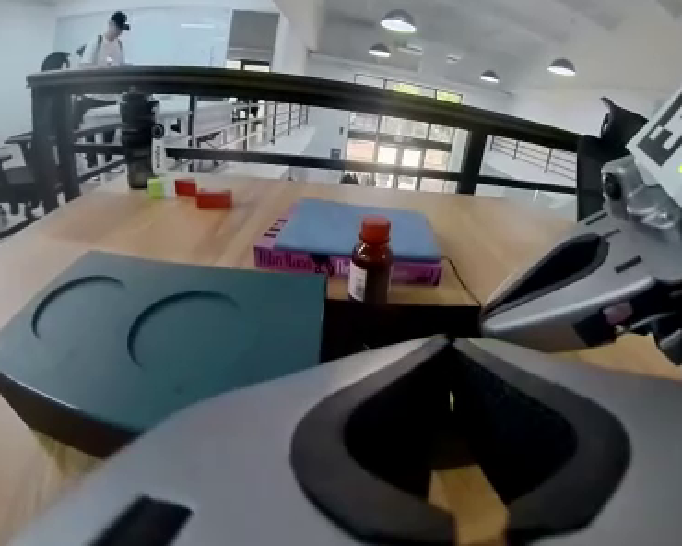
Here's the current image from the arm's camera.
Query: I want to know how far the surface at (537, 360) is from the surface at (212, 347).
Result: 179 mm.
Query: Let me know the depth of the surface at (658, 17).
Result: 1123 mm.
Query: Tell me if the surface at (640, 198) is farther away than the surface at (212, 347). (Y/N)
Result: N.
